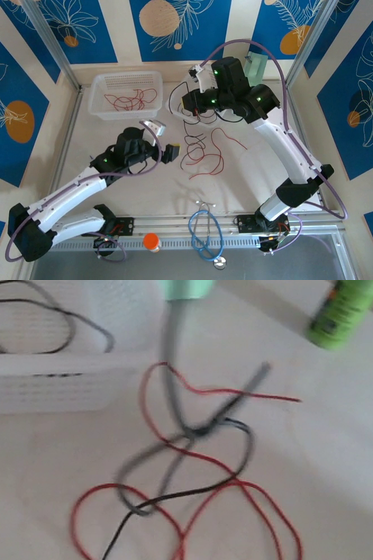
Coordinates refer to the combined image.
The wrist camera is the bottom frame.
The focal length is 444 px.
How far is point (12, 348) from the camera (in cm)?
43.7
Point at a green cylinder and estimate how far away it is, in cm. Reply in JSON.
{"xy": [350, 299], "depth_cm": 49.4}
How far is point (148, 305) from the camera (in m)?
0.370
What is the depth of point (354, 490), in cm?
42.0
